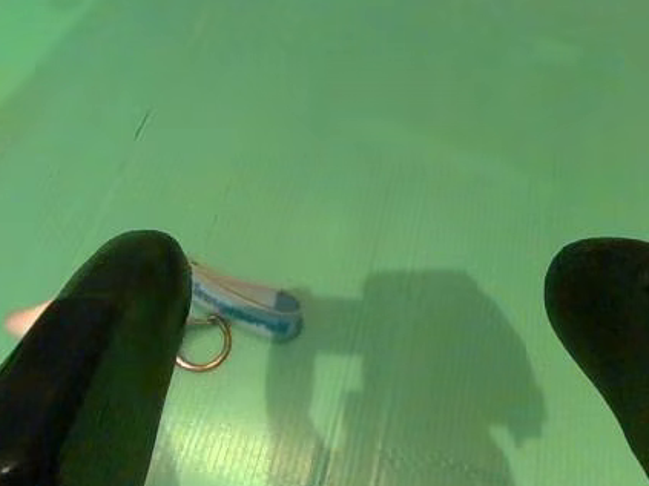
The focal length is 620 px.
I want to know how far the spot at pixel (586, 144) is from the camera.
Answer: 300 millimeters
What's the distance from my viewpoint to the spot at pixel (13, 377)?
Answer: 65 millimeters
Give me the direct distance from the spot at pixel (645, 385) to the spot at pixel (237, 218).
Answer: 204 millimeters
